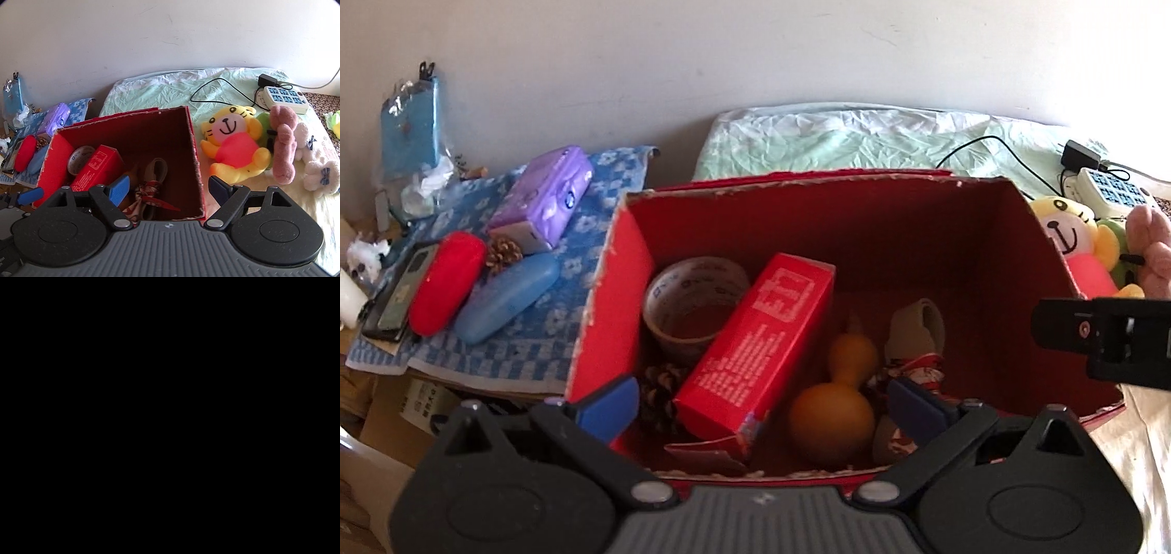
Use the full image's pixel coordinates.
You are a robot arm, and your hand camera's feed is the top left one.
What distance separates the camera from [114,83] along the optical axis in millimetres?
657

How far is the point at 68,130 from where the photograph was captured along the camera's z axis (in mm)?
300

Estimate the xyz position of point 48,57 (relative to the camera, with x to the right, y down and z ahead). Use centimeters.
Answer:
(-57.0, -37.8, 50.6)

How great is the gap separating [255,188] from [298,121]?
0.703 feet

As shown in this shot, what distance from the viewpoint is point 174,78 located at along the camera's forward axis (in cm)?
58.3

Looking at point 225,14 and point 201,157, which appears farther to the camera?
point 225,14

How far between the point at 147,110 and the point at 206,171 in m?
0.182

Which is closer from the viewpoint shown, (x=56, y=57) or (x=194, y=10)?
(x=194, y=10)

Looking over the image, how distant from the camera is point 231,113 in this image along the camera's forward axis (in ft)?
1.055

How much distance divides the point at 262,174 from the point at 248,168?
80 mm

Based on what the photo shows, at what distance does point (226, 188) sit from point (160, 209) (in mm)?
225

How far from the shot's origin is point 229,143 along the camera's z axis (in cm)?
29.7

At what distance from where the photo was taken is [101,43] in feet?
1.666

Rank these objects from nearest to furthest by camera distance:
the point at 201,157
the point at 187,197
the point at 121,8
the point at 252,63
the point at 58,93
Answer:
the point at 187,197, the point at 201,157, the point at 121,8, the point at 252,63, the point at 58,93

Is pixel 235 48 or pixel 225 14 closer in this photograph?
pixel 225 14

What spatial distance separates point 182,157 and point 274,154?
20.4 cm

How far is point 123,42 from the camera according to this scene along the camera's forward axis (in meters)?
0.514

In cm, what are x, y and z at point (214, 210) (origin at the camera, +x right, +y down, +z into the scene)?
(8.9, 14.2, 28.2)

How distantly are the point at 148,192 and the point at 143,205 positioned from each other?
0.092ft

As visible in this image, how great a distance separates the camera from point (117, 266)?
1.32 inches

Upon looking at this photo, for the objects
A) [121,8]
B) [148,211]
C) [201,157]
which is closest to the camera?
[148,211]

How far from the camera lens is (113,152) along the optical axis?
0.300 m

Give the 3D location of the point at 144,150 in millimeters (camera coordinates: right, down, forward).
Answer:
(-62, 30, 377)
